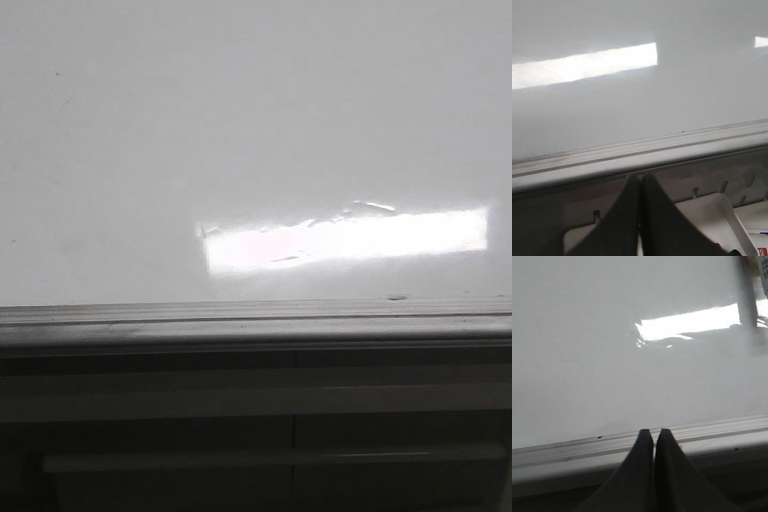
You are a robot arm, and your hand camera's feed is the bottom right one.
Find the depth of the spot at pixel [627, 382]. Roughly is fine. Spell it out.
twenty-one centimetres
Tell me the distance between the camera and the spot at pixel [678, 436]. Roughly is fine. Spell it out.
eighteen centimetres
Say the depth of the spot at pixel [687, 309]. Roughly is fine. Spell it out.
twenty-three centimetres
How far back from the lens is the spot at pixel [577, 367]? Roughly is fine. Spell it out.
twenty-one centimetres
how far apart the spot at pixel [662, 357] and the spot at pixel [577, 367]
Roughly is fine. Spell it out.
seven centimetres
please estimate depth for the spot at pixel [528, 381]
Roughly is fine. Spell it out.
twenty centimetres
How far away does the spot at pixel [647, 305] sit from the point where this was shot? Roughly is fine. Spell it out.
twenty-three centimetres
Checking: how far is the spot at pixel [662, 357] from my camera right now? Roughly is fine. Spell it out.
twenty-two centimetres
